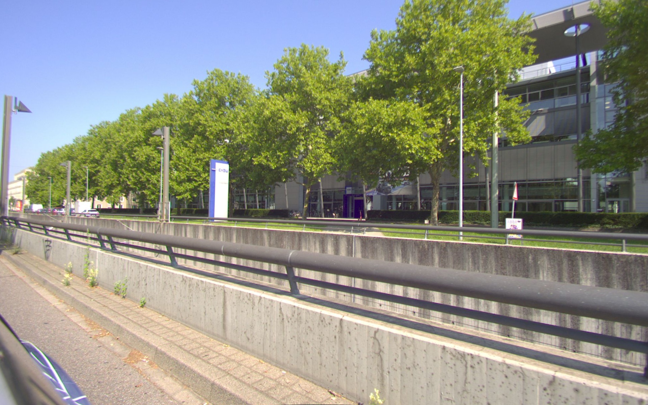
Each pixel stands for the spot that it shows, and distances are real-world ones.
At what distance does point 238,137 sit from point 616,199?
1456 inches

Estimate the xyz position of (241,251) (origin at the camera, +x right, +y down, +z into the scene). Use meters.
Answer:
(-3.69, 2.34, 16.08)

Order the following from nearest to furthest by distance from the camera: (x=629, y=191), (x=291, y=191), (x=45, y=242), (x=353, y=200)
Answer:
1. (x=45, y=242)
2. (x=629, y=191)
3. (x=353, y=200)
4. (x=291, y=191)

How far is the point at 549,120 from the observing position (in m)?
37.3

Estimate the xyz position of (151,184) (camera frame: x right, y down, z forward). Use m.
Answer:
(-23.62, -2.29, 47.54)

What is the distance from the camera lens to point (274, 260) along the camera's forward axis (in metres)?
14.5

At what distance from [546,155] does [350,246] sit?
117ft

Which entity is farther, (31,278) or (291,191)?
(291,191)

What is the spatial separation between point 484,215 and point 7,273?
30734 mm

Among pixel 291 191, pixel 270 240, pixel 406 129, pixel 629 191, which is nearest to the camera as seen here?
pixel 270 240

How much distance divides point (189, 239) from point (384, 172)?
50.0 ft

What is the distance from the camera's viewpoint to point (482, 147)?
78.3 feet

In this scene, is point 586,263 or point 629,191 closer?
point 586,263

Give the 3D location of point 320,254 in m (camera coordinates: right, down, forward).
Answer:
(0.05, 1.97, 12.78)

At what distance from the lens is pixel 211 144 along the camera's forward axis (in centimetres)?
3627

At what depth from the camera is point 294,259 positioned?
1370 centimetres

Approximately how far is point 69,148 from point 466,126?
86.3m

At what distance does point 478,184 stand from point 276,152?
88.7 feet

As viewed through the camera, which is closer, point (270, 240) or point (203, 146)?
point (270, 240)

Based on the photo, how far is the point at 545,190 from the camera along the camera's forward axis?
140 feet

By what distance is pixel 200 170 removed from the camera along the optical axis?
119 ft

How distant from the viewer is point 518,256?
27.8 ft

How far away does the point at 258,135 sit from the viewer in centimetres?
2983
